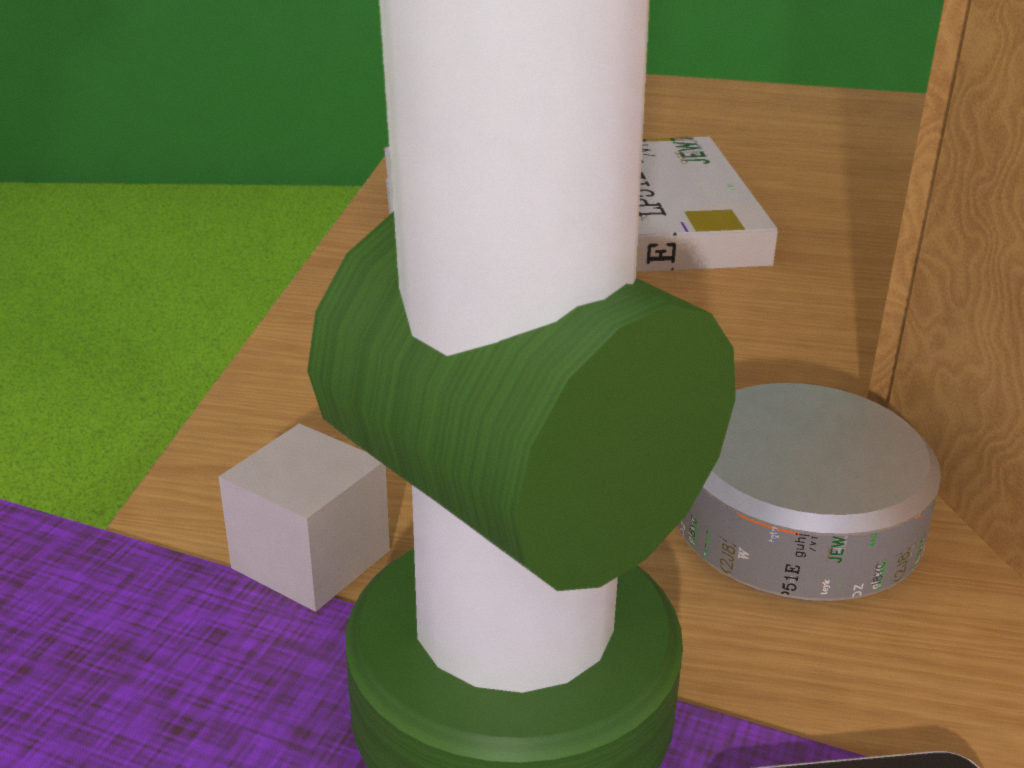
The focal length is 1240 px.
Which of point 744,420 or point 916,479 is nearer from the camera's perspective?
point 916,479

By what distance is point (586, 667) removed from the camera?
31.8 cm

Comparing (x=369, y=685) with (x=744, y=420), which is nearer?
(x=369, y=685)

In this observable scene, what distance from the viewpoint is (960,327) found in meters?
0.42

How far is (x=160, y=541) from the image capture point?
418 millimetres

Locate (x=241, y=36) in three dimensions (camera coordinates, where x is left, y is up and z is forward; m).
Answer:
(0.562, 0.723, 2.572)

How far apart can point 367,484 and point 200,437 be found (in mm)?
111

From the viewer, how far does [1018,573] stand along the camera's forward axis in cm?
40.9

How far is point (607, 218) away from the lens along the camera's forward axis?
0.25 metres

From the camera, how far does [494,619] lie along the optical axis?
0.30 metres

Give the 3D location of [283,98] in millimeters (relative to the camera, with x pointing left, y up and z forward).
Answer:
(488, 610, 2642)

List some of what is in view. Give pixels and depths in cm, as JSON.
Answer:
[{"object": "block", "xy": [306, 515], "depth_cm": 36.8}]

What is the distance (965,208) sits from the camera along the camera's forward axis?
407 millimetres

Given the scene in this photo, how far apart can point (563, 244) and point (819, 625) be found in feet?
0.64

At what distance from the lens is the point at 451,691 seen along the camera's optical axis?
31.1 cm

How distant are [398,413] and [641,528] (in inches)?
2.46

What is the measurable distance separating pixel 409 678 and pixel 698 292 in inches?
12.22

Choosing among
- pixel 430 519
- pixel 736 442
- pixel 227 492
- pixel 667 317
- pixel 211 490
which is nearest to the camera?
pixel 667 317
